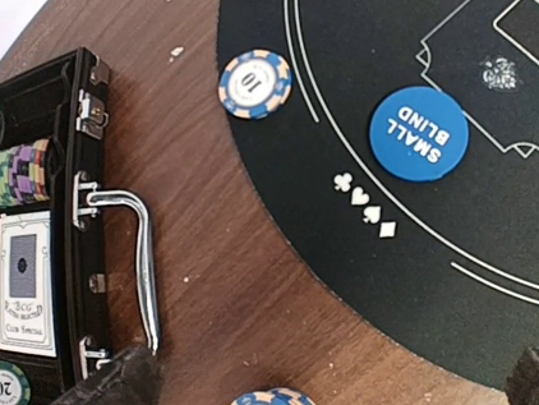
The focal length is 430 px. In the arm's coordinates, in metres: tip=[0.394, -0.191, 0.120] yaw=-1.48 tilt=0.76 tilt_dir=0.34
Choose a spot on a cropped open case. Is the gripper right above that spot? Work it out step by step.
Cropped open case: pixel (90, 168)
Where the gripper would land: (383, 331)
Error right in the image ≈ -0.172 m
Error up in the image ≈ 0.085 m
Image right, in the arm's axes = (cos(yaw), sin(yaw)) = (cos(-1.48), sin(-1.48)) = (0.091, -0.996)
Image up, in the arm's axes = (-sin(yaw), cos(yaw)) = (0.996, 0.091)
Move = error right · image right + error up · image up = -0.172 · (0.091, -0.996) + 0.085 · (0.996, 0.091) = (0.069, 0.179) m
Goal = tip + move = (0.394, -0.191) + (0.069, 0.179) = (0.463, -0.012) m
Distance to move = √(0.069² + 0.179²) = 0.192 m
Lined up (within 0.02 m)? 0.192 ≥ 0.02, so no
